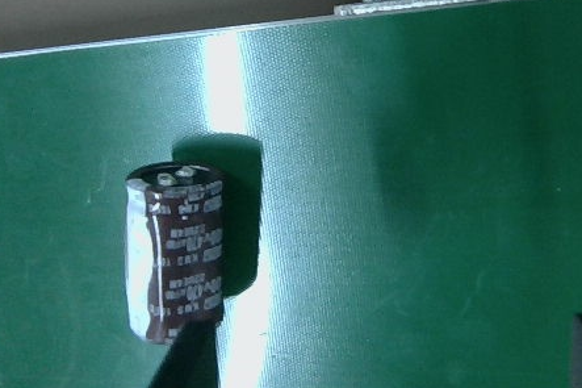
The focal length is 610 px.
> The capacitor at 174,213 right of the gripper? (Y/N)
N
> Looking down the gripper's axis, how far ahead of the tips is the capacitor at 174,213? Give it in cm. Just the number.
3.3
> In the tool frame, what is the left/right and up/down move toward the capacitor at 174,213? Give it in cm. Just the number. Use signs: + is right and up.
[-6.5, 2.3]
